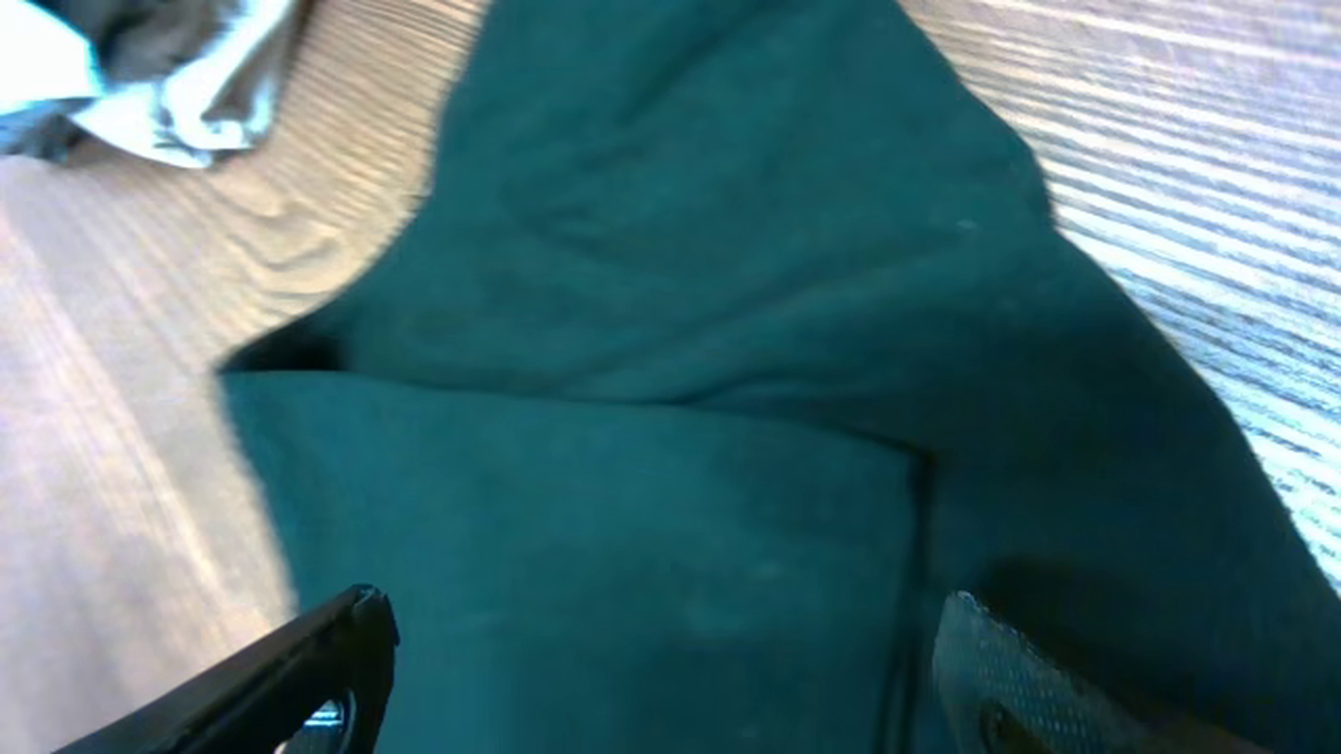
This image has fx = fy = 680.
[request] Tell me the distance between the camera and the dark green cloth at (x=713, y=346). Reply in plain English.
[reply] Looking through the camera, the dark green cloth at (x=713, y=346) is about 16.0 centimeters away.
